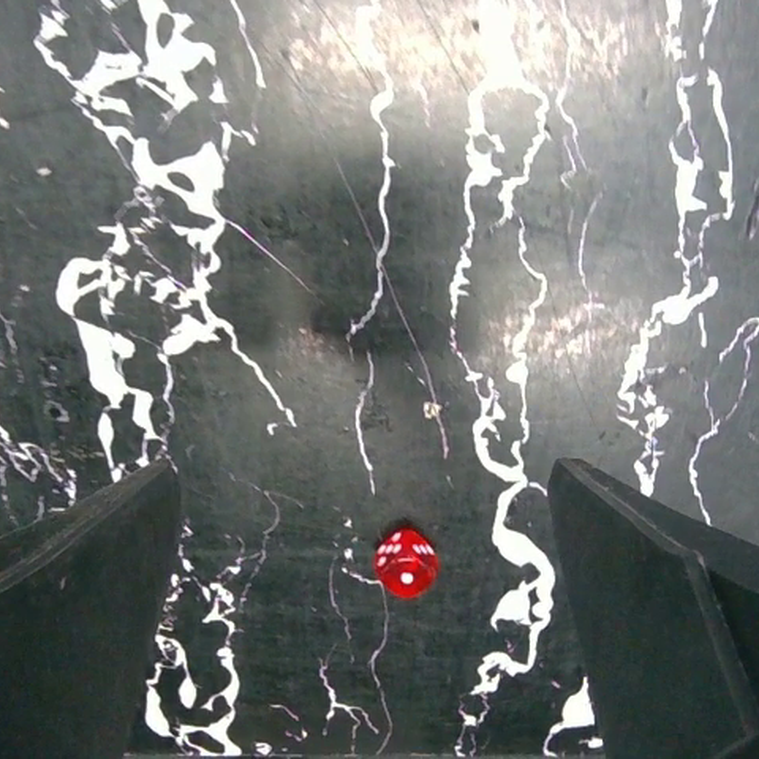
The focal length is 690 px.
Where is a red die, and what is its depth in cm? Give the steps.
Pixel: (405, 552)
Edges: (383, 540), (429, 586)
Apparent span = sqrt((429 - 383)^2 + (586 - 540)^2) = 65 px
Real span ≈ 2.3 cm
Depth = focal length * real span / apparent span = 690 * 2.3 / 65 = 24.4 cm
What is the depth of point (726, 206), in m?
0.218
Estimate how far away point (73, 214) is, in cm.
21.8
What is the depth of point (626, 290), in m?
0.227
